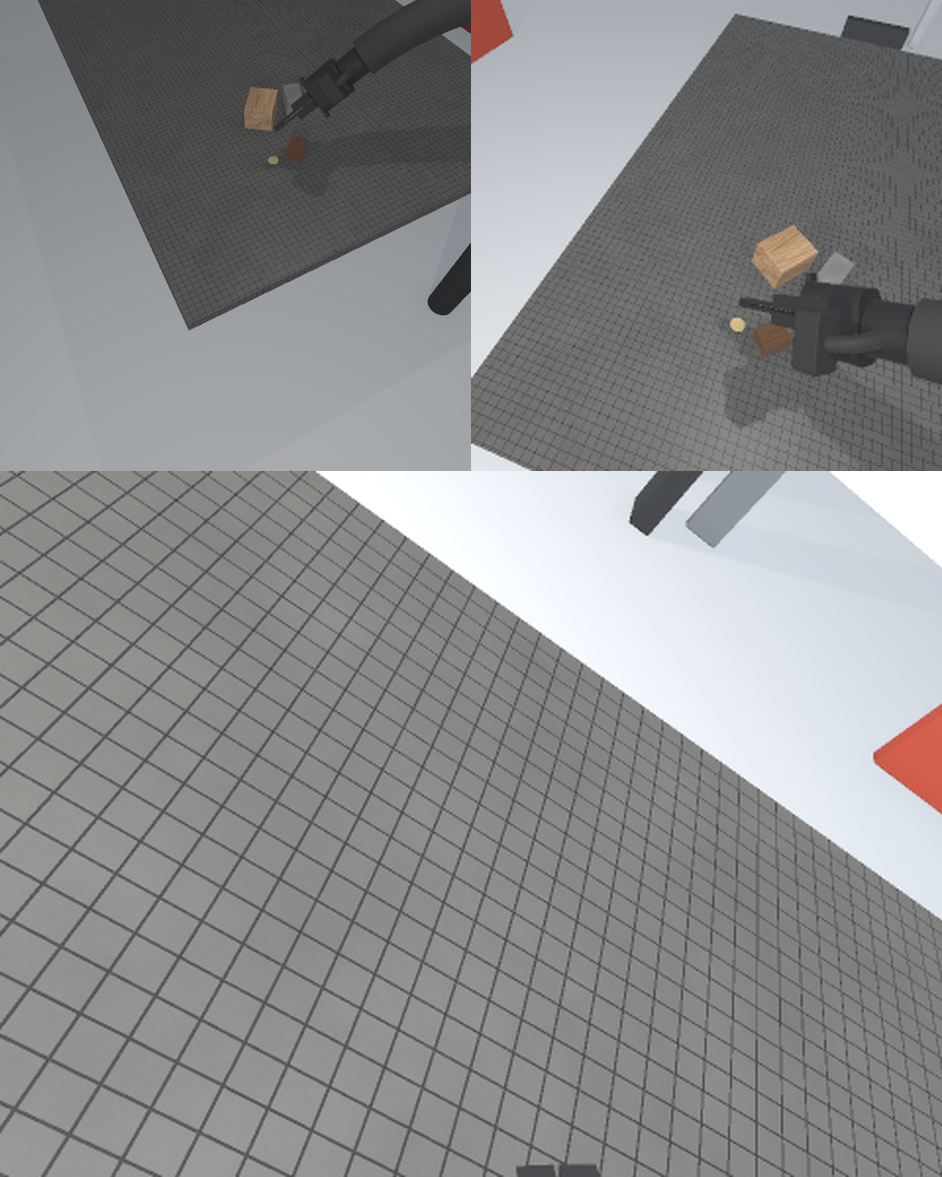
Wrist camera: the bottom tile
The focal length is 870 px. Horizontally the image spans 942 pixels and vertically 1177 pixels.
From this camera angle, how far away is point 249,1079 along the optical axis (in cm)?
22.7

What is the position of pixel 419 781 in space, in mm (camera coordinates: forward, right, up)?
(321, -19, 16)

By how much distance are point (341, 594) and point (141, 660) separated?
9.9cm

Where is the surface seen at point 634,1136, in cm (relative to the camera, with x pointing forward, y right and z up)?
(28.3, 5.4, -10.3)

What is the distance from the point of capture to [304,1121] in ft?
0.750

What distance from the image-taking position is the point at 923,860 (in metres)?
2.366

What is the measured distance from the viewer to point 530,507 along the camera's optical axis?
7.432 ft

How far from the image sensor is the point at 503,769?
35.0cm

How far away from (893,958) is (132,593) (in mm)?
384

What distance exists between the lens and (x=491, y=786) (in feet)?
1.119

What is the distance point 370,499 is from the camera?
6.161 feet

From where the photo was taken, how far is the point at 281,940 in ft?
0.834

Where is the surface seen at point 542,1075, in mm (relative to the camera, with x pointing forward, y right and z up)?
(277, 23, -81)

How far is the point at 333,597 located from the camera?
13.90 inches

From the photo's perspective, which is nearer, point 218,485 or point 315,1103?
point 315,1103

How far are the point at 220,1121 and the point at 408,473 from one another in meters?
2.017

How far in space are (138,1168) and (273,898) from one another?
83mm

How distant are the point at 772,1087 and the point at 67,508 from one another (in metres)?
0.331

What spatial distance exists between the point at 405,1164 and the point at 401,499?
1.900 meters
